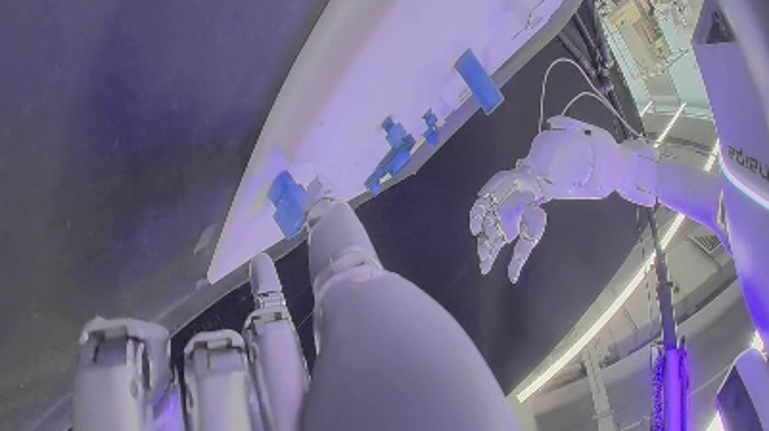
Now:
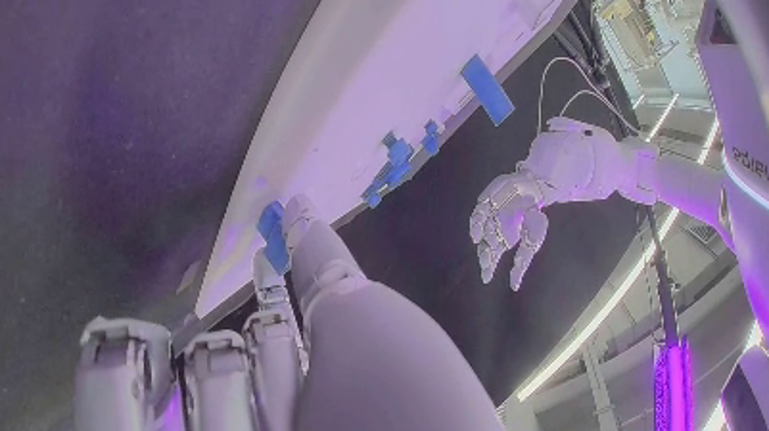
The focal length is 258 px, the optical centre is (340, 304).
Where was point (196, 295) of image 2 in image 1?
[210, 259]
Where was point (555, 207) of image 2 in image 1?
[553, 204]
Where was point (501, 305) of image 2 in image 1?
[500, 301]
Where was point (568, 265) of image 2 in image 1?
[569, 265]
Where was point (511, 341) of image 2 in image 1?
[510, 339]
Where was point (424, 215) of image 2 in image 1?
[427, 211]
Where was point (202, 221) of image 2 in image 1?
[218, 183]
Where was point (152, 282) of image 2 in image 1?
[170, 237]
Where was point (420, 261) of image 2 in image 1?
[422, 256]
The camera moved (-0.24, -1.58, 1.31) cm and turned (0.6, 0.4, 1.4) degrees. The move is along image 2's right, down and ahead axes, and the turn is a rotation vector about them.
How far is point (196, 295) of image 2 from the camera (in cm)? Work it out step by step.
Same point in image 1: (210, 259)
Lens distortion: too large to triangulate
Depth ~ 15.5 cm
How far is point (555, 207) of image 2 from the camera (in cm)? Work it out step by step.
Same point in image 1: (553, 204)
Lens distortion: too large to triangulate
Depth ~ 93.6 cm
